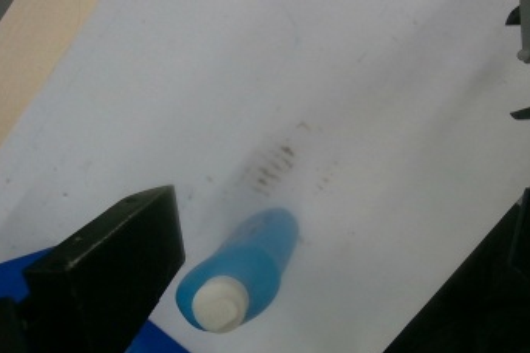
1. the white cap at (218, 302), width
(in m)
0.033 m
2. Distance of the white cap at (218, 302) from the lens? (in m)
0.194 m
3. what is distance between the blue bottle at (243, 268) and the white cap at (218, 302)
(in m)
0.030 m
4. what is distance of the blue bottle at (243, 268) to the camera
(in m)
0.219 m
